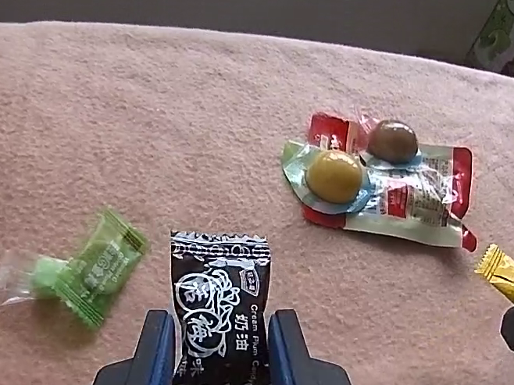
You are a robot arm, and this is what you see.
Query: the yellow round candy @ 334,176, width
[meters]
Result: About 0.027 m
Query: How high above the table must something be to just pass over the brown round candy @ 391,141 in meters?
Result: About 0.024 m
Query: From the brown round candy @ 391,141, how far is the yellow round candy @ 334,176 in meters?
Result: About 0.048 m
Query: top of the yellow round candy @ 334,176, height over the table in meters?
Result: About 0.018 m
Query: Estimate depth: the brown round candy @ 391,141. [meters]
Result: About 0.251 m
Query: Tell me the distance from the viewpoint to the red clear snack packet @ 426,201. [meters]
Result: About 0.236 m
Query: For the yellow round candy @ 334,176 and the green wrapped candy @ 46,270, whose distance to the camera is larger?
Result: The yellow round candy
